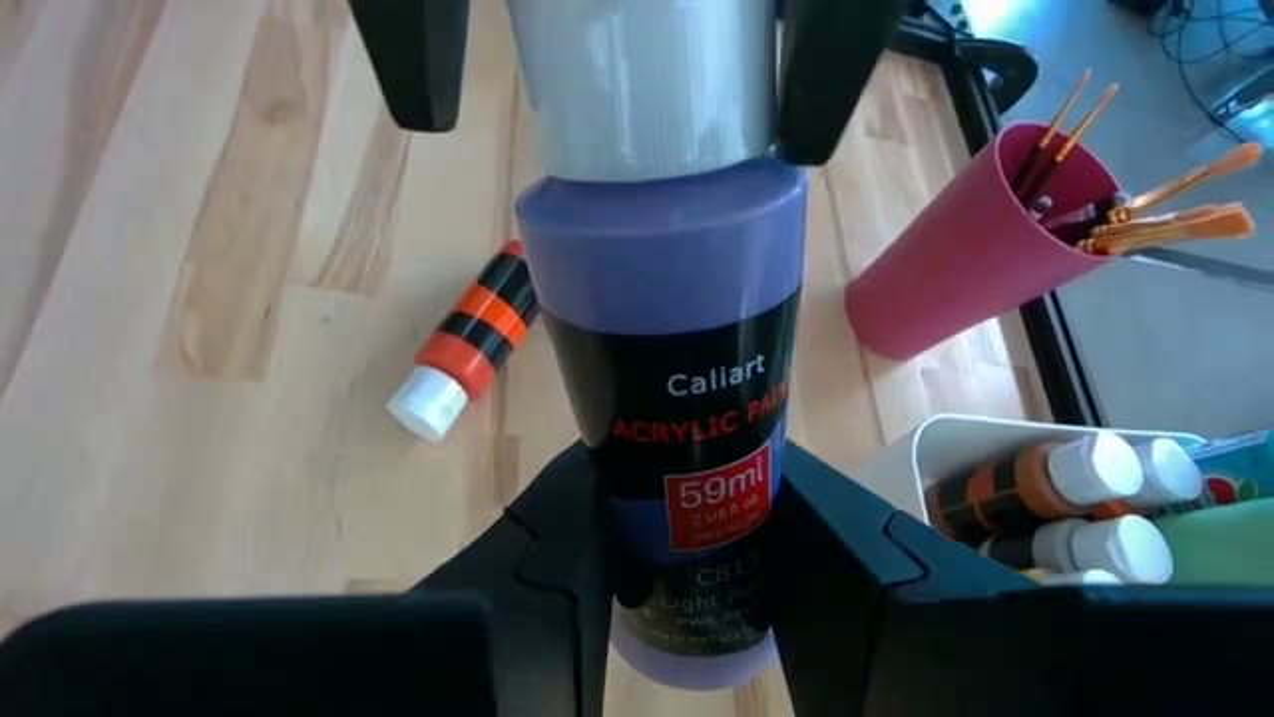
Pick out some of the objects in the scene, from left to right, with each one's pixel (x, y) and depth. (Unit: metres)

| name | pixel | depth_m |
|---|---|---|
| orange paint bottle | [462, 357] | 0.279 |
| white plastic bin | [944, 445] | 0.304 |
| pink cup | [974, 255] | 0.303 |
| orange paint bottle | [1038, 484] | 0.285 |
| paintbrush | [1229, 222] | 0.245 |
| paintbrush | [1241, 158] | 0.268 |

